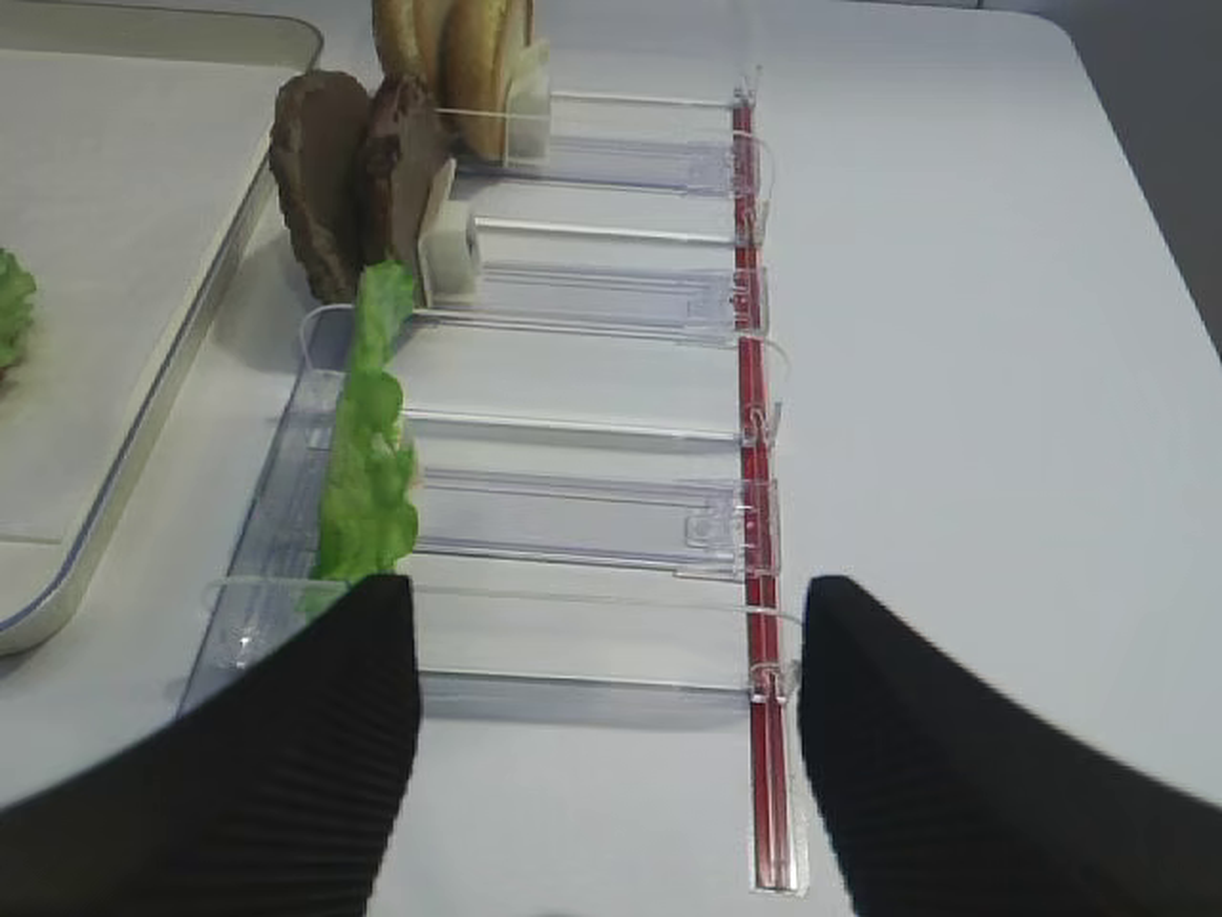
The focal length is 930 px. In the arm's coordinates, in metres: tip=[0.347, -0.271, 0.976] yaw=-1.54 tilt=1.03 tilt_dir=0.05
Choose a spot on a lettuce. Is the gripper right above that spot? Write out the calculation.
Lettuce: pixel (367, 514)
Spot straight below the gripper: (624, 903)
Gap right in the image ≈ -0.071 m
Gap up in the image ≈ 0.085 m
Image right, in the arm's axes = (cos(yaw), sin(yaw)) = (cos(-1.54), sin(-1.54)) = (0.031, -1.000)
Image up, in the arm's axes = (-sin(yaw), cos(yaw)) = (1.000, 0.031)
Move = gap right × image right + gap up × image up = -0.071 × (0.031, -1.000) + 0.085 × (1.000, 0.031) = (0.083, 0.074) m
Goal = tip + move = (0.347, -0.271) + (0.083, 0.074) = (0.430, -0.197) m
Length of the move = √(0.083² + 0.074²) = 0.111 m
Lined up (within 0.02 m)? 0.111 ≥ 0.02, so no
